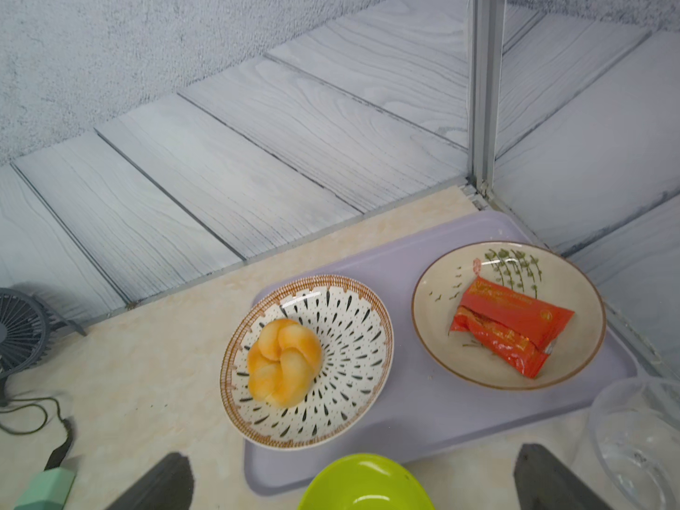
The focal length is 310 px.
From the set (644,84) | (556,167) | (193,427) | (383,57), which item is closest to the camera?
(644,84)

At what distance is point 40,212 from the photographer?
477 millimetres

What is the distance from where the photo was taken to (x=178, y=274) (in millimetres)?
563

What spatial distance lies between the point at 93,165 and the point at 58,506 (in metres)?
0.397

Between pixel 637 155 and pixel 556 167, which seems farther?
pixel 556 167

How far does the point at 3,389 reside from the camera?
49.1 centimetres

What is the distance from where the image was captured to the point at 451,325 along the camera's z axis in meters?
0.326

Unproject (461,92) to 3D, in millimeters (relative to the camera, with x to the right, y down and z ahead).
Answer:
(169, -207, 452)

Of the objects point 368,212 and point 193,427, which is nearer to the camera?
point 193,427

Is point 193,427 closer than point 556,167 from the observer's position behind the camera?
Yes

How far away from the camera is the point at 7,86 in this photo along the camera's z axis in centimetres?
39.0

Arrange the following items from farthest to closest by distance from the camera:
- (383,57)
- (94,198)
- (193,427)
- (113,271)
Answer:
1. (113,271)
2. (94,198)
3. (383,57)
4. (193,427)

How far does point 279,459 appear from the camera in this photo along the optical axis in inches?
11.66

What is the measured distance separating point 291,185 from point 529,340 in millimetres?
373

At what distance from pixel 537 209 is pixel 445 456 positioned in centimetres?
32.3

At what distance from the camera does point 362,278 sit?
0.429m

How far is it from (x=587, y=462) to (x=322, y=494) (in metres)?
0.189

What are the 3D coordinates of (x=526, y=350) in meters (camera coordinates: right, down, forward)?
(0.168, 0.081, 0.279)

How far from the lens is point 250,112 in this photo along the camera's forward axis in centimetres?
43.9

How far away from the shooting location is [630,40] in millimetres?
283

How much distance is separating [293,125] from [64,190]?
0.348 metres

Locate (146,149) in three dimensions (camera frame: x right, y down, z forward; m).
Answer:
(-0.271, -0.136, 0.450)

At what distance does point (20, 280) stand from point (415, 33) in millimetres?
716
